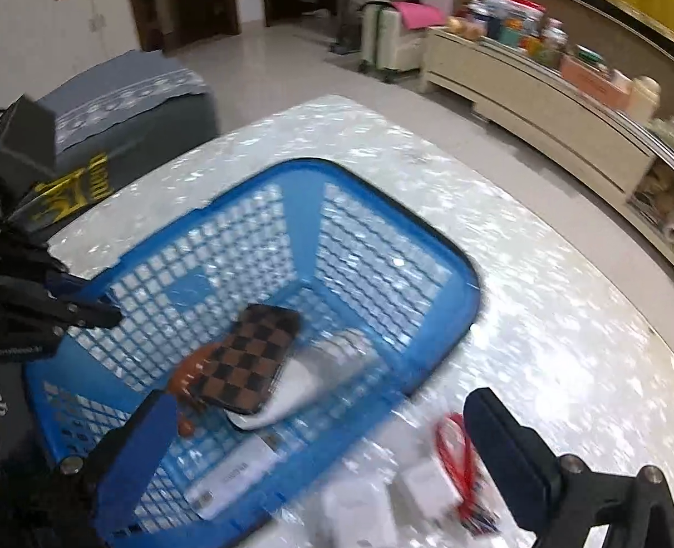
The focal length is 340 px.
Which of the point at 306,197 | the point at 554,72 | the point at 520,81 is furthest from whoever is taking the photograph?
the point at 520,81

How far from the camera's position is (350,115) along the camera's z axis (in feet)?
1.967

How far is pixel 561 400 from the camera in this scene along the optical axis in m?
0.295

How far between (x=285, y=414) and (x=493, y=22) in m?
1.776

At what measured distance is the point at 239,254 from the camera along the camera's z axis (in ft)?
1.018

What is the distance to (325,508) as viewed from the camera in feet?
0.794

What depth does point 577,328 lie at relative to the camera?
346 mm

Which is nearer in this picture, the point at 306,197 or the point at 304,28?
the point at 306,197

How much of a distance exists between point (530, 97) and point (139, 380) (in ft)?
5.546

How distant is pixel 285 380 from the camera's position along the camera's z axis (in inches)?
11.60

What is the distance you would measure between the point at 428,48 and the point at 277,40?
1.426 metres

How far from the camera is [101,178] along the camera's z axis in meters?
0.696

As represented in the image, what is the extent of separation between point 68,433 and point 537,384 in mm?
428

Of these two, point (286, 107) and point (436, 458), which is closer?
point (436, 458)

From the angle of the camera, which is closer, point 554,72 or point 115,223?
point 115,223

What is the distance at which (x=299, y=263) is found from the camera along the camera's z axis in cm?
36.5

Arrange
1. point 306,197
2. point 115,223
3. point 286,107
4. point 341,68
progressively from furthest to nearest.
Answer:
point 341,68 → point 286,107 → point 115,223 → point 306,197

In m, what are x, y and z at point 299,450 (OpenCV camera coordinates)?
(-0.032, 0.153, 0.269)

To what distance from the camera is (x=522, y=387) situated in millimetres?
306

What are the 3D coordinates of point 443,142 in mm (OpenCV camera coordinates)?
(470, -581, 1379)

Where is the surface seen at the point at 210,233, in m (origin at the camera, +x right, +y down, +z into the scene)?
(-0.106, -0.035, 0.274)

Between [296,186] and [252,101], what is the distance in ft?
5.157

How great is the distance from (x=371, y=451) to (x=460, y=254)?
0.605ft
